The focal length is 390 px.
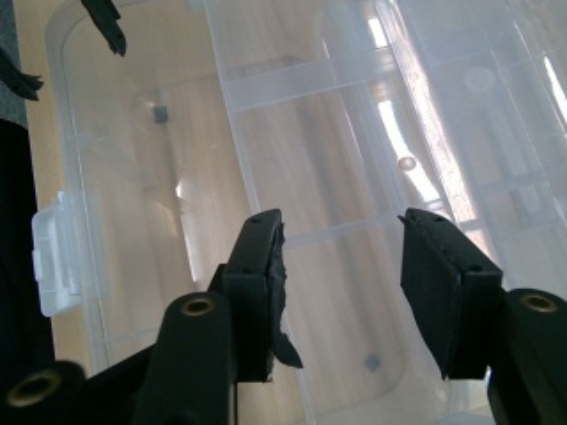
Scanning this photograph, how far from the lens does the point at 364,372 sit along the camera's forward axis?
0.958ft

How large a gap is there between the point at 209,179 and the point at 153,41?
151 millimetres

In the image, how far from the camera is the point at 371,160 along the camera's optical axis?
331mm

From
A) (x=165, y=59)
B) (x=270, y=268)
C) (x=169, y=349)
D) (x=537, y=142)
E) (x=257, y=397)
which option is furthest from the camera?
(x=165, y=59)

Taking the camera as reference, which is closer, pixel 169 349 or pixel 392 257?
pixel 169 349

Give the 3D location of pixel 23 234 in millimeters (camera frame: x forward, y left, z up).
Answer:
(359, 231, -20)

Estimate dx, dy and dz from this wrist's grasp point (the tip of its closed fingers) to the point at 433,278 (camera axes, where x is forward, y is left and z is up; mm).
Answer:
(-31, -15, -6)

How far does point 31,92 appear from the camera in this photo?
0.818 ft

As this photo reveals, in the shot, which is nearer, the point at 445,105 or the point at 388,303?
the point at 388,303

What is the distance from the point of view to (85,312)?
0.22 m

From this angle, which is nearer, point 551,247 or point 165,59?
point 551,247

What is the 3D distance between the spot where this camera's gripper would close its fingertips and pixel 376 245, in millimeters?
212

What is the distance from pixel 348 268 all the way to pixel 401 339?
69 mm

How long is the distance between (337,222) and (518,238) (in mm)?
153

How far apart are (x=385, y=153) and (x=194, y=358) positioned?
0.989 feet

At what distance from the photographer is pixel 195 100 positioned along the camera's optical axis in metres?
0.35

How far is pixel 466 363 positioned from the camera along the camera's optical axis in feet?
0.24

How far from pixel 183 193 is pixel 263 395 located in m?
0.17

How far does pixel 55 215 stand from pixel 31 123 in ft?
0.49

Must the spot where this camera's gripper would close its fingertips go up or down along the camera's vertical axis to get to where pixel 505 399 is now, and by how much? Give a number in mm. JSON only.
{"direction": "down", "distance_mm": 25}

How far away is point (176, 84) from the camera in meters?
0.36

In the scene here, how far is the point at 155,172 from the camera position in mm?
340

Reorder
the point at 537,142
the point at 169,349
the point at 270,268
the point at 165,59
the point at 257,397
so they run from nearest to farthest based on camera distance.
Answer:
the point at 169,349 → the point at 270,268 → the point at 257,397 → the point at 537,142 → the point at 165,59

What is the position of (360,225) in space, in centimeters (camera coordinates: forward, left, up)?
(31.8, -6.5, -1.1)

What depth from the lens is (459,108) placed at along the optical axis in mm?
338

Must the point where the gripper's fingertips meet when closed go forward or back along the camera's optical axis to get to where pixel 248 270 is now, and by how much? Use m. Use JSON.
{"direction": "back", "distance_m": 0.034}

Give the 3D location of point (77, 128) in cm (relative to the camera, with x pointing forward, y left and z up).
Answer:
(25.3, 13.0, 5.3)
